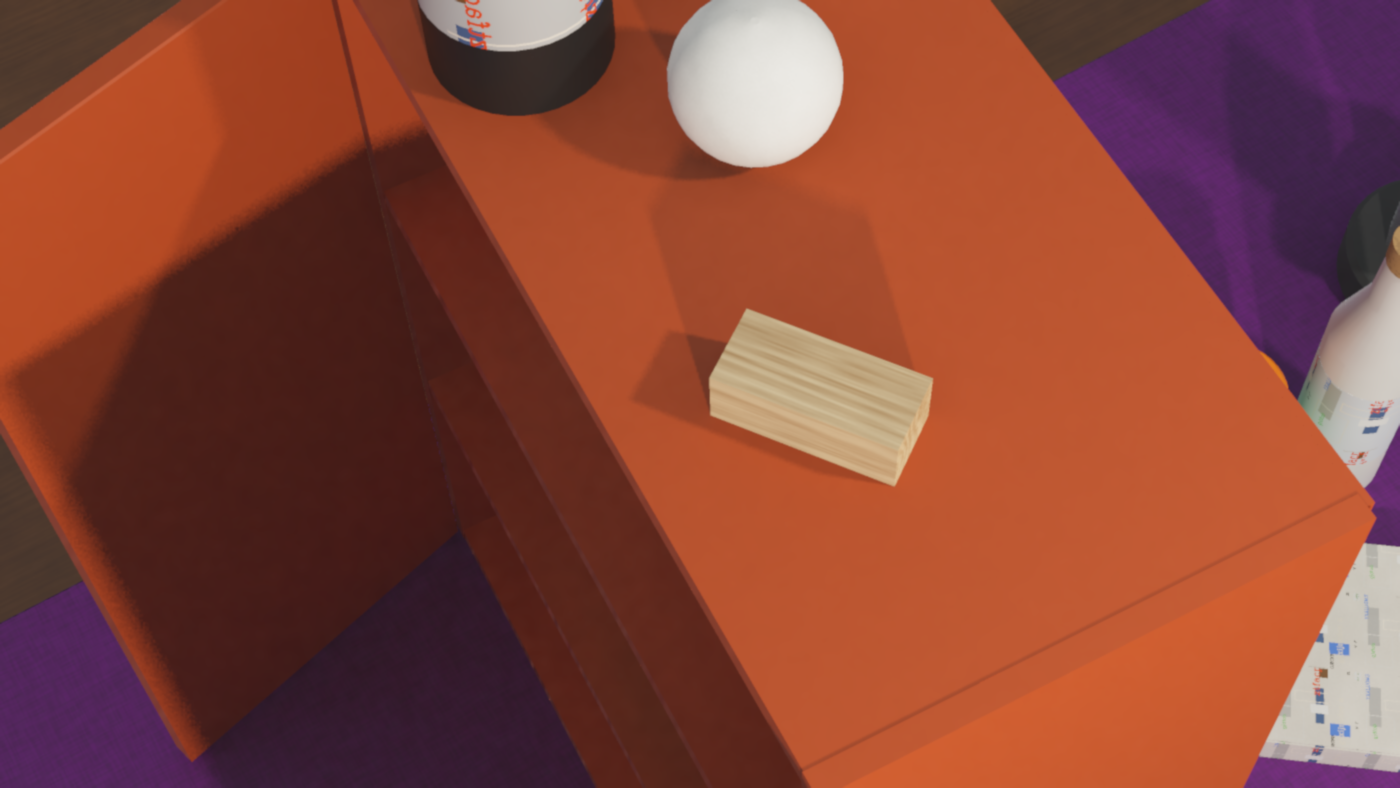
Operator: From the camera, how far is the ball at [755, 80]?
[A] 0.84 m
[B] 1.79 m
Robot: [A] 0.84 m
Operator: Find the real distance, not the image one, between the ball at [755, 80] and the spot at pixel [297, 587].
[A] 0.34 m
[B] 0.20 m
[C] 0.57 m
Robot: [C] 0.57 m
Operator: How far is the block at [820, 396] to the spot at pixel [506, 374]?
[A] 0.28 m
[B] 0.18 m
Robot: [A] 0.28 m
